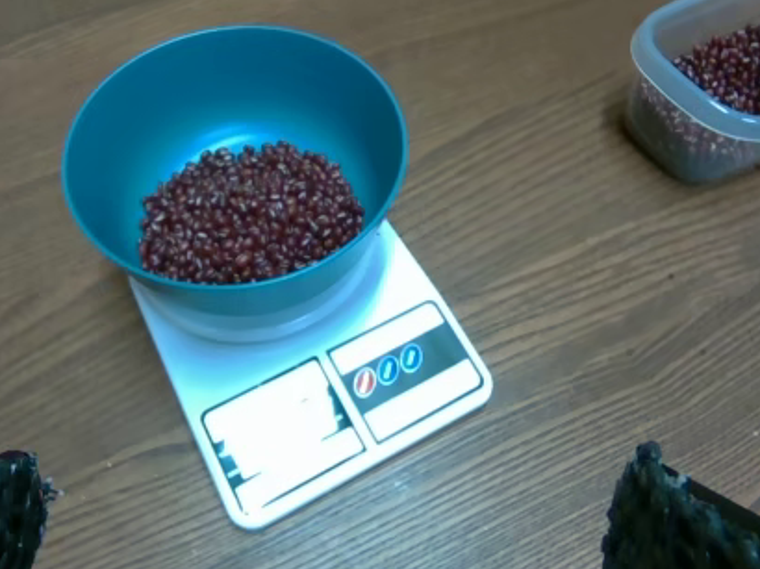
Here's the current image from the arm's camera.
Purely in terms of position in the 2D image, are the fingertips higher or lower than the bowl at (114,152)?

Lower.

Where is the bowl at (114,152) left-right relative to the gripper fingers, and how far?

12.1 centimetres to the left.

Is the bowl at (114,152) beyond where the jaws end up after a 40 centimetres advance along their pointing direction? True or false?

False.

